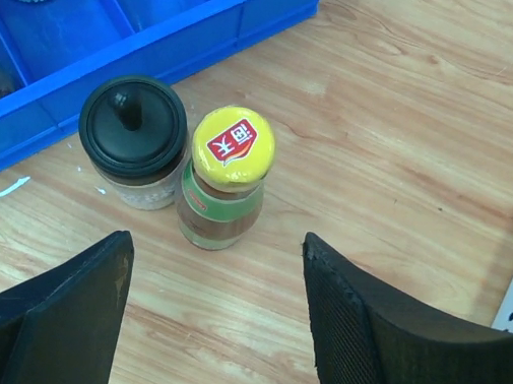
How far is the yellow-capped dark bottle at (231,164) from the end of the gripper fingers?
1.3 in
Does the end effector have to travel left to line up with the black-lidded jar at (134,138)? (Y/N)
Y
how much further forward from the jaw tips to the black-lidded jar at (134,138)
3.9 in
